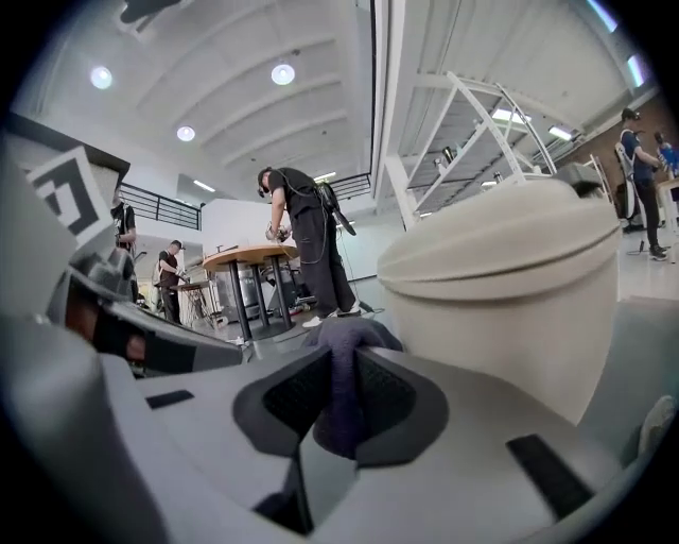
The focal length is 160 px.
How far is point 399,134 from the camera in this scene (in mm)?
2044

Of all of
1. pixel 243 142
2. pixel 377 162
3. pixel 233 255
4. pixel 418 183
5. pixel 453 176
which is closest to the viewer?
pixel 233 255

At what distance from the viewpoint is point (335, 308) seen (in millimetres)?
1290

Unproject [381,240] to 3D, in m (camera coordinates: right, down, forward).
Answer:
(1.545, -0.988, 5.951)

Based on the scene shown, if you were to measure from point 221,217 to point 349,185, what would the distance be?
4.37 metres

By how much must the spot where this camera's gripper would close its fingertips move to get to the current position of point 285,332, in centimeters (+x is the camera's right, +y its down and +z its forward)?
(-49.1, 53.9, 123.1)

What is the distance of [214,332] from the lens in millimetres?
1693

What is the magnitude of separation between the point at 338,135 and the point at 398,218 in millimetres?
3950

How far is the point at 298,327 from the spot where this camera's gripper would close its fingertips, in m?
1.45

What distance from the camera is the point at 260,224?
12.473ft

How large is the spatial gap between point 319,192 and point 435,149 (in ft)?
4.87

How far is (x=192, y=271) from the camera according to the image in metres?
4.62

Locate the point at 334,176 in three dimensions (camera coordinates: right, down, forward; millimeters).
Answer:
(-322, -4564, 7504)

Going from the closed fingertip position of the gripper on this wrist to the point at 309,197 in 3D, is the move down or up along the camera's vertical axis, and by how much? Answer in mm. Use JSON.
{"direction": "up", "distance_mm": 620}

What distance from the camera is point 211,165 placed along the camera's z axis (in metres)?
4.49

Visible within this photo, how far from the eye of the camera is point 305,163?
6.18 meters

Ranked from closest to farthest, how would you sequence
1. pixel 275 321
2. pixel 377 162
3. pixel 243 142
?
pixel 275 321
pixel 377 162
pixel 243 142

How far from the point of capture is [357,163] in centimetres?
663.3

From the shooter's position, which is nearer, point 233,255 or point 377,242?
point 233,255

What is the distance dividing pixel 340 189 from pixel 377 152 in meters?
2.77

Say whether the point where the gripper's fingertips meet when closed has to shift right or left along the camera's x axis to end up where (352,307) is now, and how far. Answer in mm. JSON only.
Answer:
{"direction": "right", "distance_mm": 113}

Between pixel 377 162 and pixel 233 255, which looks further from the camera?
pixel 377 162

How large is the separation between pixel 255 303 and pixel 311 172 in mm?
6844

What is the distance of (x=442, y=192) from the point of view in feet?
5.88

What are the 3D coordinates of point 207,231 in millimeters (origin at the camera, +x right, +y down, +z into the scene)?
(-4122, -1090, 4017)

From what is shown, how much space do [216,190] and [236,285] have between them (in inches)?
253.26

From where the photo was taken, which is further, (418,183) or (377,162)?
(377,162)
